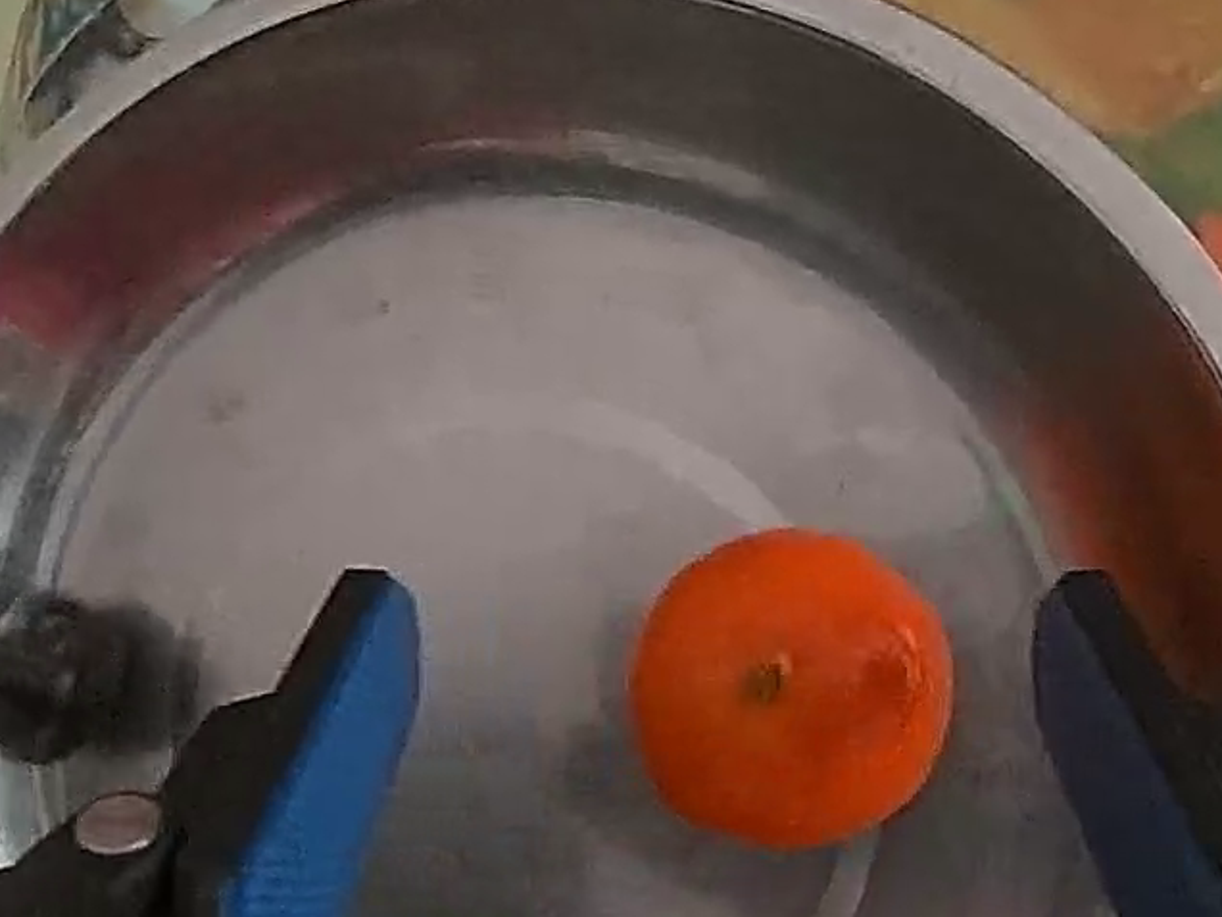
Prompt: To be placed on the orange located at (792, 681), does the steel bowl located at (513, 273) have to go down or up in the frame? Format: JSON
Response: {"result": "down"}

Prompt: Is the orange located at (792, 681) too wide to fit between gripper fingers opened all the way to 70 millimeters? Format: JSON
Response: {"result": false}

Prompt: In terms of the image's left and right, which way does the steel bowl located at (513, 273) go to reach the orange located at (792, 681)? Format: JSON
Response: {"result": "right"}

